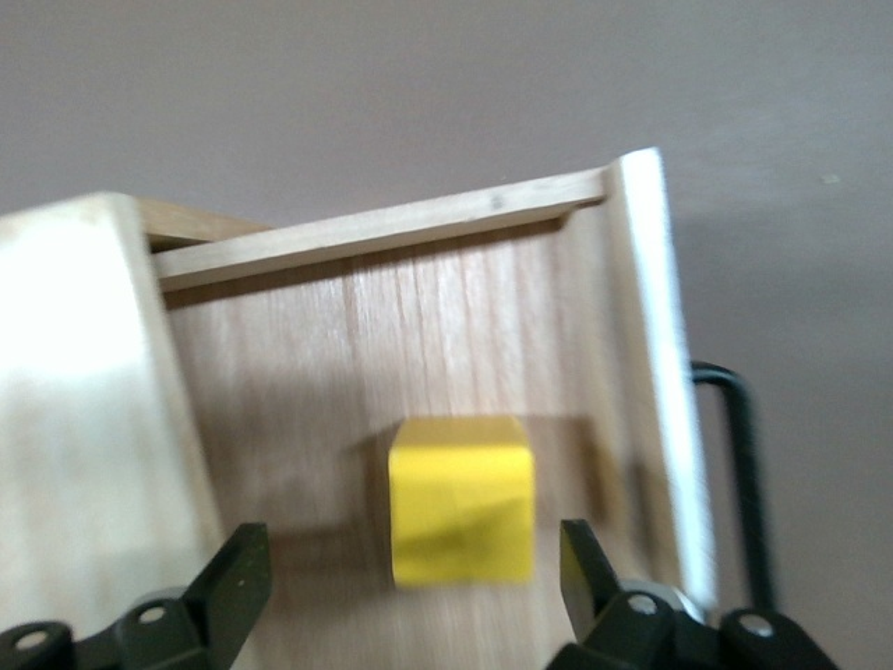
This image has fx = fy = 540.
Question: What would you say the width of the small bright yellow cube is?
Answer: 4.5 cm

